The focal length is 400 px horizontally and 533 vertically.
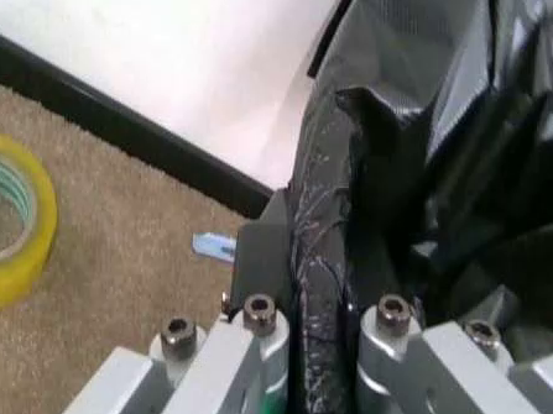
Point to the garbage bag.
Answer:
(492,101)

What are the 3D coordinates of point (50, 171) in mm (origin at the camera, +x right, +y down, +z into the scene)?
(-245, -29, 428)

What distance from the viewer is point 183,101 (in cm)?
45.1

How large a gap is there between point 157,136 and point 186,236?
3.81 inches

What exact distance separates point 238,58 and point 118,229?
0.195 metres

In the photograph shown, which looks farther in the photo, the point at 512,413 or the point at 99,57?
the point at 99,57

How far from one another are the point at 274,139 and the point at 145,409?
0.417 m

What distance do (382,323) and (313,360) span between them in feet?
0.059

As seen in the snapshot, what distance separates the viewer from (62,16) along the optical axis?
1.278 ft

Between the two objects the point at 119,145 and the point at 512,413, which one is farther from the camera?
the point at 119,145

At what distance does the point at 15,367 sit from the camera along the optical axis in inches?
13.43

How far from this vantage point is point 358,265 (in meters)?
0.106

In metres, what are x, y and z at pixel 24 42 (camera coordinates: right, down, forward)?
(-0.263, -0.129, 0.411)

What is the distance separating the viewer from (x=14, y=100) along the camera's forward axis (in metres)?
0.434

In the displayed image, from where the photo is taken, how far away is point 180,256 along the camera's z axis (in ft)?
1.566

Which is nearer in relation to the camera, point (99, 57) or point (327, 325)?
point (327, 325)

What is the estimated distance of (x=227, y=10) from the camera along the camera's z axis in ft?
1.249

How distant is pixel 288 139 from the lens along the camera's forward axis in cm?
48.2
